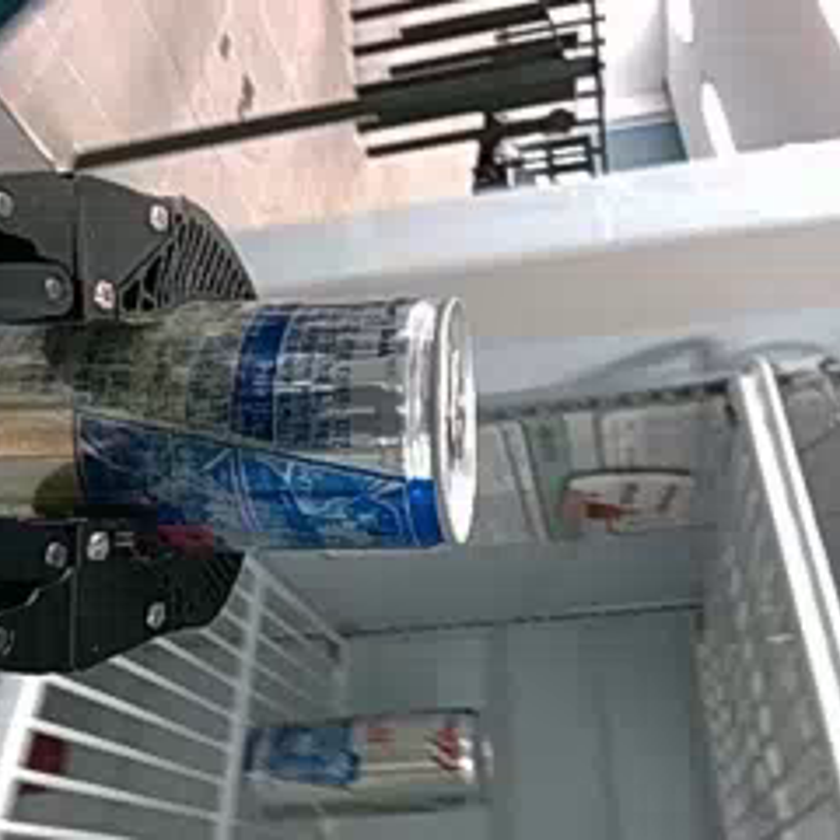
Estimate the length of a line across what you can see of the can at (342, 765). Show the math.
Actual size ≈ 13.2 cm
Edge pixels: (245, 772), (486, 757)
Size in pixels = √((486 − 245)² + (772 − 757)²) = 241 px
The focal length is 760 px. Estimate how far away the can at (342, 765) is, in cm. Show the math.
Depth = focal length × actual size ÷ size in pixels = 760 × 13.2 ÷ 241 = 41.6 cm
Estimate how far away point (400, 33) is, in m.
2.853
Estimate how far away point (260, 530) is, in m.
0.158
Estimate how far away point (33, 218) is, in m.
0.122
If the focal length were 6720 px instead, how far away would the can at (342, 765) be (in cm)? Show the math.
Depth = focal length × actual size ÷ size in pixels = 6720 × 13.2 ÷ 241 = 368.1 cm
